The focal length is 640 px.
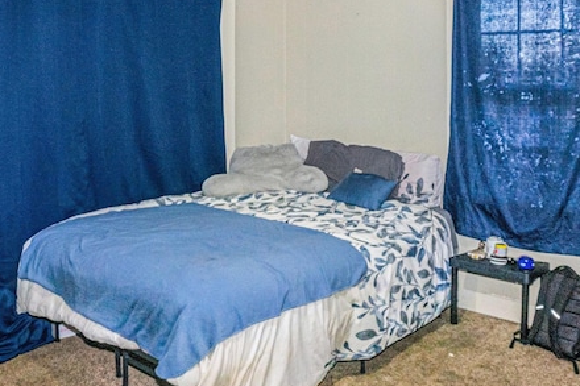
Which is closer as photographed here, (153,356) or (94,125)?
(153,356)

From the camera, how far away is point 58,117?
355 cm

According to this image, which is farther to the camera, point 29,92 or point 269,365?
point 29,92

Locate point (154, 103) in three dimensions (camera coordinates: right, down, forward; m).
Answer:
(-0.84, -0.56, 3.98)

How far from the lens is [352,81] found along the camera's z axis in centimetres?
453

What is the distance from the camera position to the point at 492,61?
3715 mm

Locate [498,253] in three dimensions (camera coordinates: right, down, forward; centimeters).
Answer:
(115, 33, 358)

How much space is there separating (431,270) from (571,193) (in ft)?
2.79

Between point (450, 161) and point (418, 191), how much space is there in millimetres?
284

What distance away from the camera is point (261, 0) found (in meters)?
4.75

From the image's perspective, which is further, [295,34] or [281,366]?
[295,34]

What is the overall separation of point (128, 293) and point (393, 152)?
205 cm

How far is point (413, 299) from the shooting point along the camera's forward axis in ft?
10.9

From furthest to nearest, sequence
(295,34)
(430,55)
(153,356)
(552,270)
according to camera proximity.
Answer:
1. (295,34)
2. (430,55)
3. (552,270)
4. (153,356)

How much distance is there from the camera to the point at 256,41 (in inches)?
186

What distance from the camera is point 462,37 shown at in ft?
12.5

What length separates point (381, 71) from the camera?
4.36 m

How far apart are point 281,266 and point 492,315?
1.86m

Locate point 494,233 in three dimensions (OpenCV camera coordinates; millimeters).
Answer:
(1196, 238, 3800)

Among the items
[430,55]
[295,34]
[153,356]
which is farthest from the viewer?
[295,34]

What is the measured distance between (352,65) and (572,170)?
1.69m

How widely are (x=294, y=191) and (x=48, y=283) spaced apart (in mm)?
1558

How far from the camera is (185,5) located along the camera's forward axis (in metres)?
4.13
